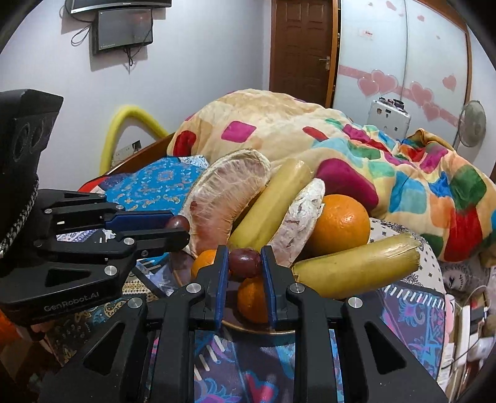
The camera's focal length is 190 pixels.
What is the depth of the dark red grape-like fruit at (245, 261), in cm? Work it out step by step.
Real span ≈ 2.0 cm
Endpoints: (245, 248), (245, 278)
Span in pixels = 278 − 248 = 30 px
Depth = focal length × real span / span in pixels = 190 × 2.0 / 30 = 12.7 cm
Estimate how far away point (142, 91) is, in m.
0.993
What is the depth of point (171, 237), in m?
0.127
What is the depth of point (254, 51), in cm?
184.5
